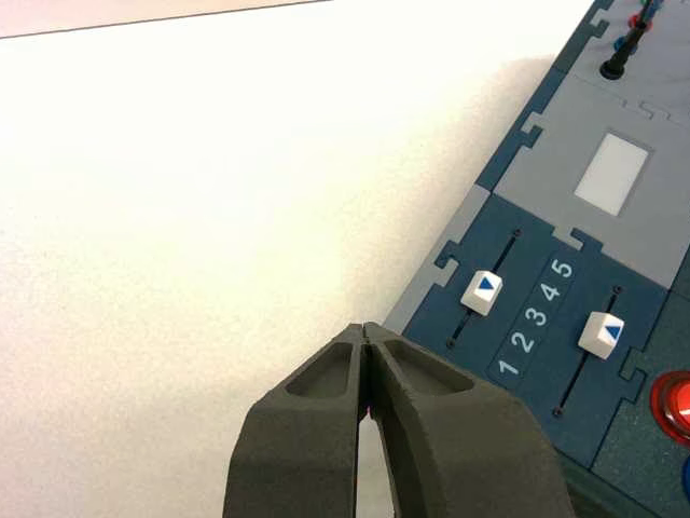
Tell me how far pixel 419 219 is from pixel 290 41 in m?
0.20

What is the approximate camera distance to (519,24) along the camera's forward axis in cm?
40.9

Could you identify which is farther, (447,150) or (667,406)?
(447,150)

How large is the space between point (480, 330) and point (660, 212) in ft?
0.40

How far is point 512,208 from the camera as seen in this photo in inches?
9.72

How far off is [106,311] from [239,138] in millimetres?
161

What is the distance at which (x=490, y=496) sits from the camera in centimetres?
6.9

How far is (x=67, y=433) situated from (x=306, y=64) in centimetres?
32.5

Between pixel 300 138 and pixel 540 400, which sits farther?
pixel 300 138

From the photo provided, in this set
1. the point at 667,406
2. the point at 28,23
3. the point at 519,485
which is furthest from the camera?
the point at 28,23

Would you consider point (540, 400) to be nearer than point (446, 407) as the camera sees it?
No

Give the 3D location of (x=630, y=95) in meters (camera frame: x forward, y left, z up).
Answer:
(0.276, -0.167, 0.096)

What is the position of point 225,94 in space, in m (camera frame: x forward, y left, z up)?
(0.380, 0.098, 0.135)

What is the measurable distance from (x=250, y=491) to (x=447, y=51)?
1.324 feet

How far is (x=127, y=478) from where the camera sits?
274 mm

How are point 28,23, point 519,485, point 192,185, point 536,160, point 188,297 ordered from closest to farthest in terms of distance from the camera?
1. point 519,485
2. point 536,160
3. point 188,297
4. point 192,185
5. point 28,23

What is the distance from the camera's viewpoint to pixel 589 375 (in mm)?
216

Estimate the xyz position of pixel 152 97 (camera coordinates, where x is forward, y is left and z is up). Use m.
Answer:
(0.379, 0.158, 0.133)

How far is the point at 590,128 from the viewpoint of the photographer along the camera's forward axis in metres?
0.27

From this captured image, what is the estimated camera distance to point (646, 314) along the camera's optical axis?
227mm

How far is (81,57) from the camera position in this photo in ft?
1.29

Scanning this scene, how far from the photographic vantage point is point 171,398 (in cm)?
29.1

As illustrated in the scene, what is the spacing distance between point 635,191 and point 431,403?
0.23 m
